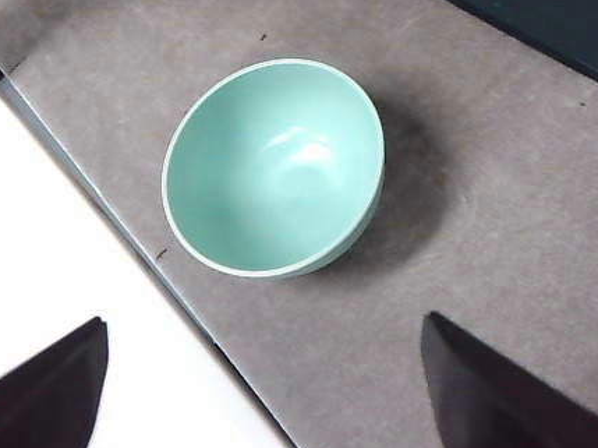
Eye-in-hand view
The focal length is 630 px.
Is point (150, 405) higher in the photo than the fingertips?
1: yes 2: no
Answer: 2
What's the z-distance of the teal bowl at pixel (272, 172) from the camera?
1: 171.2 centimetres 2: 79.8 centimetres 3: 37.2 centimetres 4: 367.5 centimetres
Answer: 3
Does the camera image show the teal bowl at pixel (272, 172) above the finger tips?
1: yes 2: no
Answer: 1
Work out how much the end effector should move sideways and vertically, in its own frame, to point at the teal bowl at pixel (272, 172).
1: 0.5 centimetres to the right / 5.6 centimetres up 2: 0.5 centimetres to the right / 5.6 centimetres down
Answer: 2
